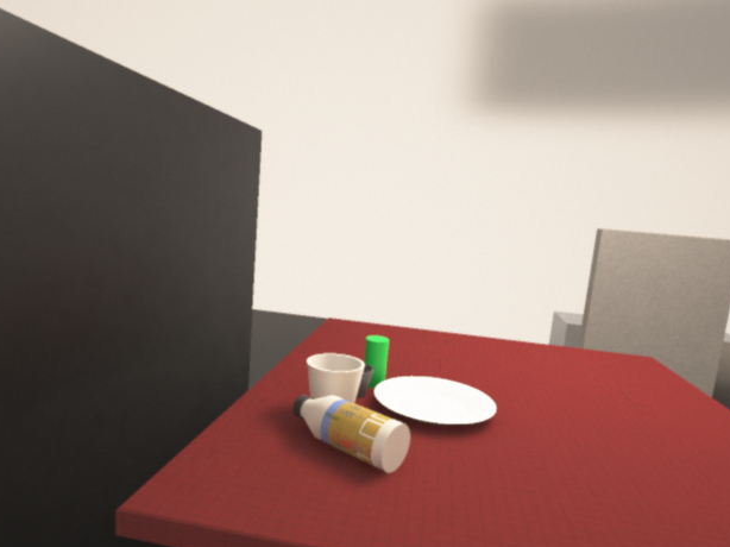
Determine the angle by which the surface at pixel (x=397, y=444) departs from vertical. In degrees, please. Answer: 0
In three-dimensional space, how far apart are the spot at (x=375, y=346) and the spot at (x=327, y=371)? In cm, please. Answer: 16.9
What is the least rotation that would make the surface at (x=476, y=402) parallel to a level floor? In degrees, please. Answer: 22
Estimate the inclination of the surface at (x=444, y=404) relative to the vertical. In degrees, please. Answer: 90
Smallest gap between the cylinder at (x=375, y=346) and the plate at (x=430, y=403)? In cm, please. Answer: 1.3
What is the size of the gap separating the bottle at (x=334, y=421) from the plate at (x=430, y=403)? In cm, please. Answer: 7.9
